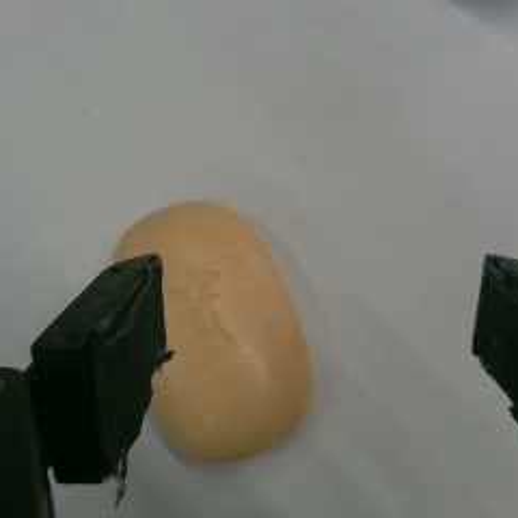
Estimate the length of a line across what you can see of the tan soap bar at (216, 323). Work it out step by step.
Actual span ≈ 8.8 cm
Edges: (188, 203), (247, 453)
Span in pixels = √((247 - 188)² + (453 - 203)²) = 257 px
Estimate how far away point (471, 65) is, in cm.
22.6
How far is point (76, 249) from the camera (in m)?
0.19
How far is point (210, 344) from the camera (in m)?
0.15
